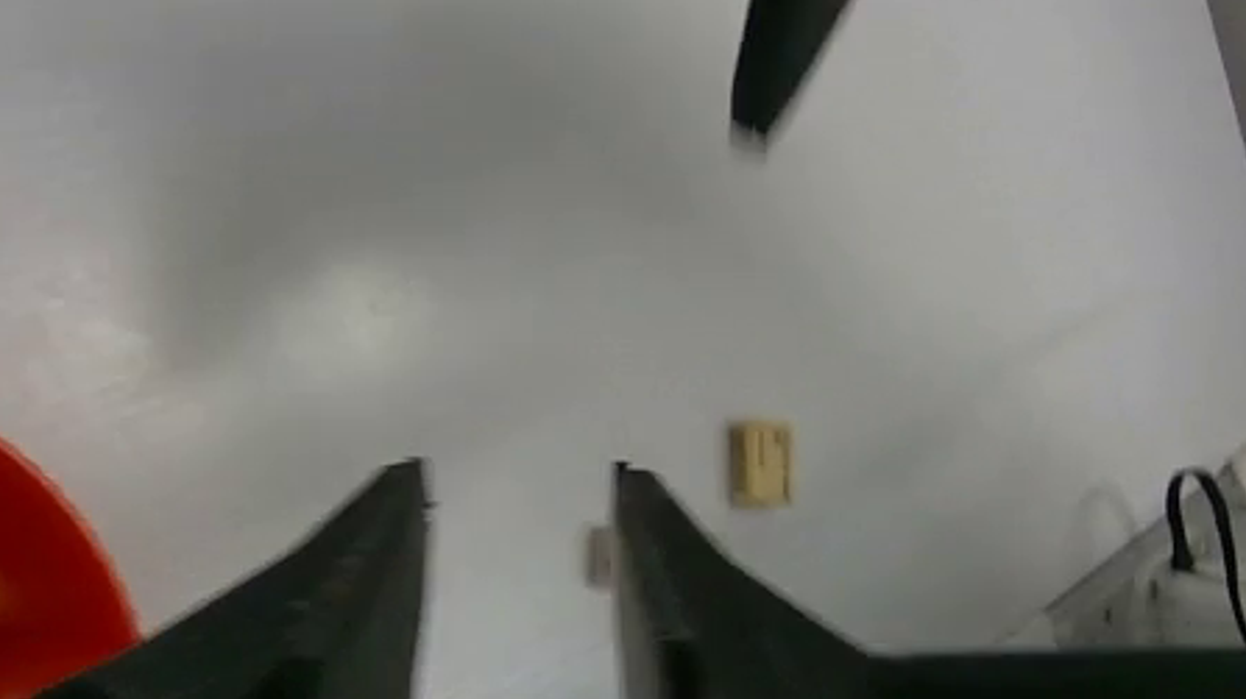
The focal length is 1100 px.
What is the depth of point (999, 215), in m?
0.543
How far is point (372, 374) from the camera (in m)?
0.350
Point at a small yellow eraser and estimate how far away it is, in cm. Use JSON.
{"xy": [756, 444], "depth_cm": 42.5}
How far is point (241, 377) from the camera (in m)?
0.327
